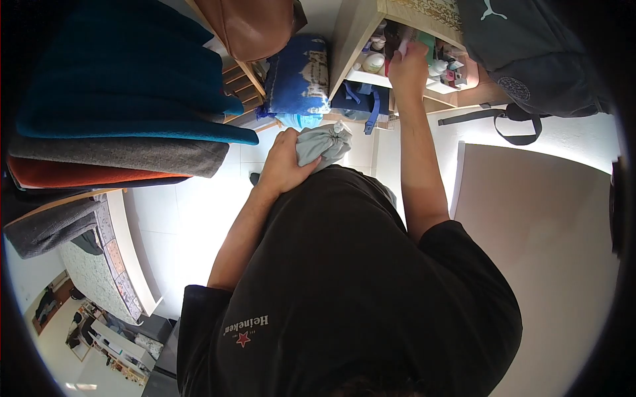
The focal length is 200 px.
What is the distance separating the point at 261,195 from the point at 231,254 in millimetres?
128

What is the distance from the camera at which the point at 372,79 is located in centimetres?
40.3

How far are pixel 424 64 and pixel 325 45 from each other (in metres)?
0.511

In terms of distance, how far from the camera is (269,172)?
390 millimetres

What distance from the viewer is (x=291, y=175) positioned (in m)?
0.384

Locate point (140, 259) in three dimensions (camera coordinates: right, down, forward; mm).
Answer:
(-1674, 497, 1370)

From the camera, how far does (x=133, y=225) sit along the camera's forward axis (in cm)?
128.3

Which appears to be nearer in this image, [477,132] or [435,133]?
[477,132]

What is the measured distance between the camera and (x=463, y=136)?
1.524 feet

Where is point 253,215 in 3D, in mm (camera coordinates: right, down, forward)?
(-116, 14, 373)

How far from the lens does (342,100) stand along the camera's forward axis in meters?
0.699

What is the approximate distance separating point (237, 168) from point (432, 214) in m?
1.280

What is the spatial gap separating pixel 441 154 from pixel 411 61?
1.425ft

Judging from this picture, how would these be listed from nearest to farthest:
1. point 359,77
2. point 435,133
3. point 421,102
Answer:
point 421,102 < point 359,77 < point 435,133

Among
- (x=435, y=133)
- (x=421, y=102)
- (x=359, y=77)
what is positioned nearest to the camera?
(x=421, y=102)

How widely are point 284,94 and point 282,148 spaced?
0.408 metres

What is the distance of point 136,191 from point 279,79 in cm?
159.0

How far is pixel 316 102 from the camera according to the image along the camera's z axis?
0.675m

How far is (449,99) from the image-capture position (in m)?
0.451

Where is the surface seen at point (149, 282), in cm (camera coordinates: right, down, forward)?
(-171.9, 77.6, 147.8)

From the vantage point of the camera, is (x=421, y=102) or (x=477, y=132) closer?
(x=421, y=102)

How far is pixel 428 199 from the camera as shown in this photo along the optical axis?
1.070 feet
